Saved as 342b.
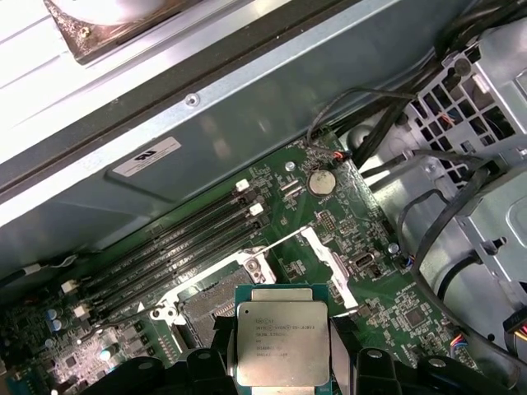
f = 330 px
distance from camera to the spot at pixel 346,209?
25.2 cm

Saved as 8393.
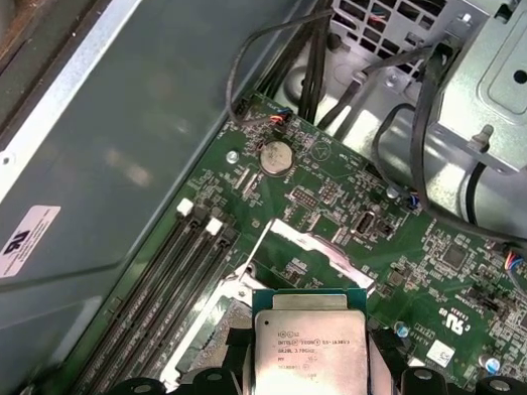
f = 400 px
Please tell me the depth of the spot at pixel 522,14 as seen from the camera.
15.9 cm

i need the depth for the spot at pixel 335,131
25.9 cm

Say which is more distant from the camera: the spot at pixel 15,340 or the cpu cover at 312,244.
the cpu cover at 312,244

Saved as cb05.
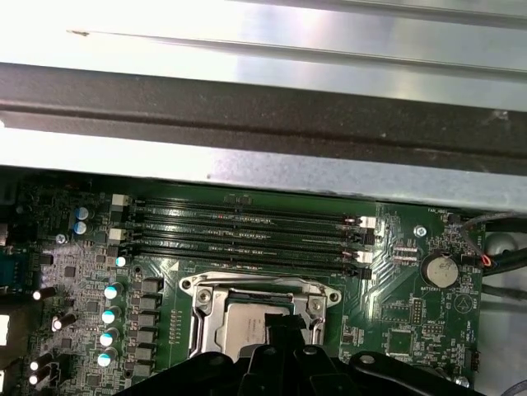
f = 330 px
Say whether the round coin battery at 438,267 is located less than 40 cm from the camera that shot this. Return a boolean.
true

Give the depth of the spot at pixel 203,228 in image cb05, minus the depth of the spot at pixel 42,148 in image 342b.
9.8 cm

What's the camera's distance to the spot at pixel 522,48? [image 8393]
15.8 cm

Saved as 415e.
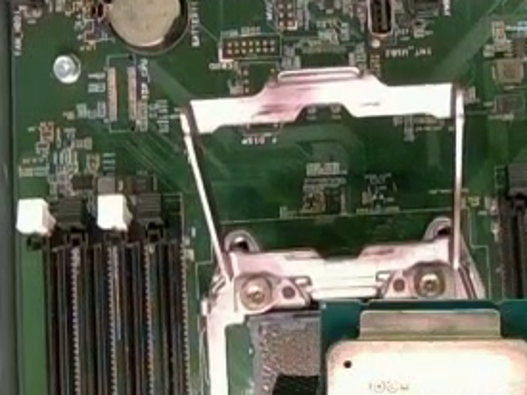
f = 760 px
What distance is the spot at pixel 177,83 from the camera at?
21.5 cm

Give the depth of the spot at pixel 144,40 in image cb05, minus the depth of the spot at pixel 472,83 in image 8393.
7.7 cm

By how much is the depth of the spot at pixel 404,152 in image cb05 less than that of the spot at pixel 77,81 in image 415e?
16.0 cm

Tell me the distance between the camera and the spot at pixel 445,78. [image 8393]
17.1 cm

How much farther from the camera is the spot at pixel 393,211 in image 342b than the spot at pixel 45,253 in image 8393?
10.4 cm

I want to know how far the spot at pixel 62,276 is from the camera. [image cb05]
20.6 cm

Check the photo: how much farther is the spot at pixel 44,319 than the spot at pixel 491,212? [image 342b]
8.1 cm

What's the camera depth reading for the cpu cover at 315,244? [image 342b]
24.8 cm

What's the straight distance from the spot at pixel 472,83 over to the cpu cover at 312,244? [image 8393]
12.5 cm

